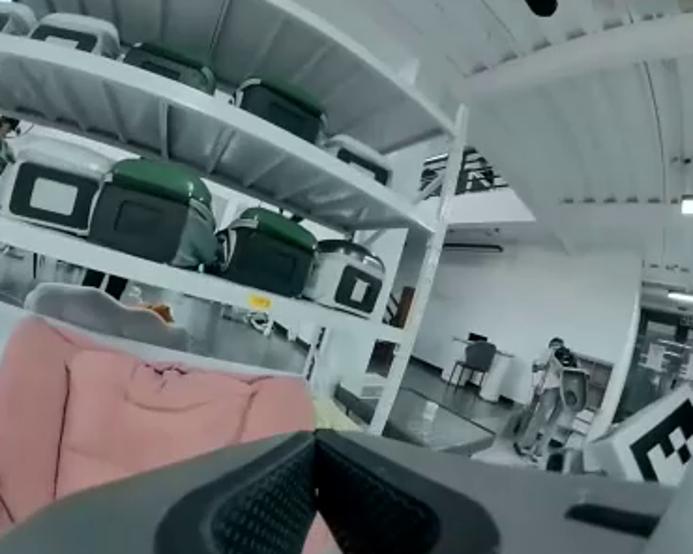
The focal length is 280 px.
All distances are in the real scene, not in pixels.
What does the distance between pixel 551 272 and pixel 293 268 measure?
407.3 cm

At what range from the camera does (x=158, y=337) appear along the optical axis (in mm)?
1106

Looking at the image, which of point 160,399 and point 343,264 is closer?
point 160,399

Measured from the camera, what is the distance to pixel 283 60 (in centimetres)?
87.9

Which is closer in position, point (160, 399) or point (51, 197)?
point (160, 399)

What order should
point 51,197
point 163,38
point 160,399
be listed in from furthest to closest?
point 163,38, point 51,197, point 160,399

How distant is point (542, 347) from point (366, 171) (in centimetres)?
376.2

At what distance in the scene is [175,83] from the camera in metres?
0.499

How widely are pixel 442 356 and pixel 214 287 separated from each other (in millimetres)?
4486

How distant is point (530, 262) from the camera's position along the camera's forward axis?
382.5cm

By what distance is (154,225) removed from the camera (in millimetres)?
577

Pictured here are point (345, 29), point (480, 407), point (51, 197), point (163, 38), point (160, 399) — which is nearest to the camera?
point (160, 399)

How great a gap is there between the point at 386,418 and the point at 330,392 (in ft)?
1.149

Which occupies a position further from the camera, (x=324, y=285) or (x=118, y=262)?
(x=324, y=285)

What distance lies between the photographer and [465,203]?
380.0cm

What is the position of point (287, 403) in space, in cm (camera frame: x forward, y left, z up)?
(56.6, 12.3, -27.4)

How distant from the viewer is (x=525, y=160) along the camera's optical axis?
238.6 cm

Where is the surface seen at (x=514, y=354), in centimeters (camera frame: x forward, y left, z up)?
(367.7, -237.3, -106.8)

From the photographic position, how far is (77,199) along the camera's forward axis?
0.529 metres

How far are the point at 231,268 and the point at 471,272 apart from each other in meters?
4.441

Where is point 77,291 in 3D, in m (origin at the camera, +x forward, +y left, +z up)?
(0.851, 1.086, -0.052)

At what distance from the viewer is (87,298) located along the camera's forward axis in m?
0.867

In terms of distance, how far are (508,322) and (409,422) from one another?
3.449 m
